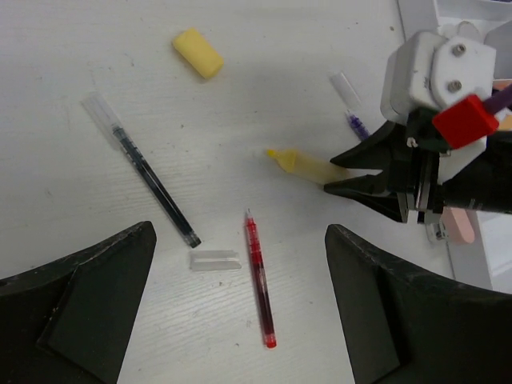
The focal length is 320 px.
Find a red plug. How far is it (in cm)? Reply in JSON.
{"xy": [465, 123], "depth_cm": 14.8}
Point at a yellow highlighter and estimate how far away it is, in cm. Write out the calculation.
Pixel: (298, 163)
Edges: (302, 178), (310, 157)
Apparent size = sqrt((310 - 302)^2 + (178 - 157)^2) = 22 px
Actual size: about 2.2 cm
Depth = focal length * actual size / apparent size = 320 * 2.2 / 22 = 32.0 cm
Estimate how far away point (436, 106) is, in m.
0.153
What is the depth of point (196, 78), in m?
0.275
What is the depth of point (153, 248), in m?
0.152
